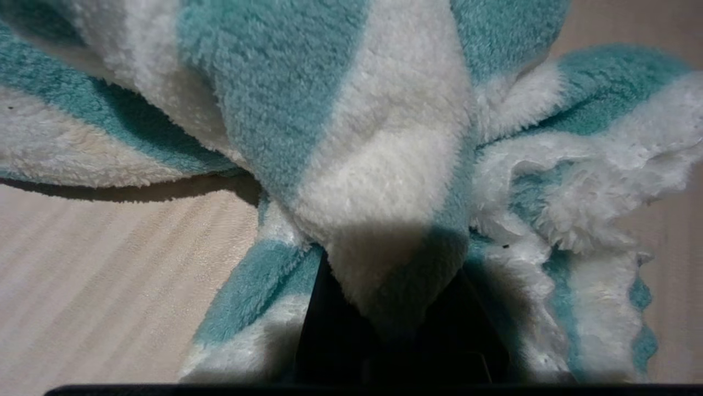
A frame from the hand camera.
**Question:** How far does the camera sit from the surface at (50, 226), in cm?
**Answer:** I'd estimate 10.7 centimetres.

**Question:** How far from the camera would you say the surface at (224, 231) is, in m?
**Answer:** Its depth is about 0.107 metres.

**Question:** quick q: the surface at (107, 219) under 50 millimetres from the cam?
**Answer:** no

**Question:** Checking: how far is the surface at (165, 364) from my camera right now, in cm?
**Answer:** Around 9.8 centimetres.

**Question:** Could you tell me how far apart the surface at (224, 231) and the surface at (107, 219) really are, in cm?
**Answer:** Estimated: 3.7 centimetres.

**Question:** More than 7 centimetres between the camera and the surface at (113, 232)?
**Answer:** yes

